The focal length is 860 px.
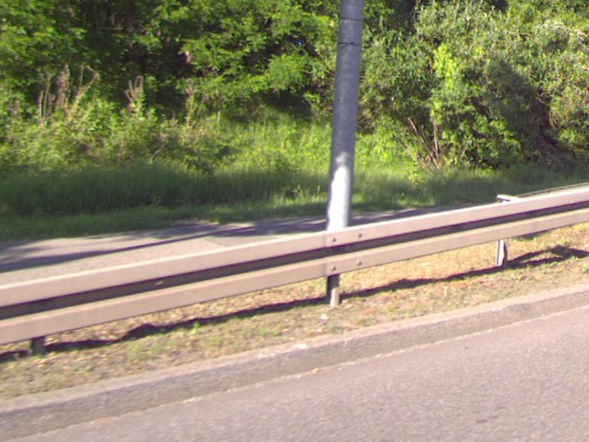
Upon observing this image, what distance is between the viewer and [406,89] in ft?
51.5

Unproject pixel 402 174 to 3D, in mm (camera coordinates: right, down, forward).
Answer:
(1761, -717, 14023)

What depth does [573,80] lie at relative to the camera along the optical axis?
15.0 m

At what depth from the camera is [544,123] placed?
16.4 meters

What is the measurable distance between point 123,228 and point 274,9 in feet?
22.0

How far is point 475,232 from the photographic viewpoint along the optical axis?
6.84m

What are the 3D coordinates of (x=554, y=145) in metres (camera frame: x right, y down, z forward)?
(5.05, -1.38, 16.17)

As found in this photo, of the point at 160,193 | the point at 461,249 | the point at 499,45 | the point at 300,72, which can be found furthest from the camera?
the point at 300,72

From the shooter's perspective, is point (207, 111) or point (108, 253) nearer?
point (108, 253)

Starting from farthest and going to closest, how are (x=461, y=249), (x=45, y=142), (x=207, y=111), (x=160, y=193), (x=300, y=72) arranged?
(x=300, y=72)
(x=207, y=111)
(x=45, y=142)
(x=160, y=193)
(x=461, y=249)

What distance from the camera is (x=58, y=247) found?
337 inches

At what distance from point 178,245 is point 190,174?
3.02 metres

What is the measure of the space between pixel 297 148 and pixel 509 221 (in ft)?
29.3

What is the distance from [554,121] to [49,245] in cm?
1071

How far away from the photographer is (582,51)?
15.3 meters

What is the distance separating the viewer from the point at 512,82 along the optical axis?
1526 cm

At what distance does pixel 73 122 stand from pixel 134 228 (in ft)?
15.4

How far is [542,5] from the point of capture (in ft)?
57.5

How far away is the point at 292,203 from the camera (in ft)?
36.0

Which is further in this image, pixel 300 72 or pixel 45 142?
pixel 300 72

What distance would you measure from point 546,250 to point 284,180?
4.90 m

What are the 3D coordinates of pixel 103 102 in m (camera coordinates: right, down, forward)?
(-3.10, -1.91, 15.01)

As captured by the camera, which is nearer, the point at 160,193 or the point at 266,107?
the point at 160,193
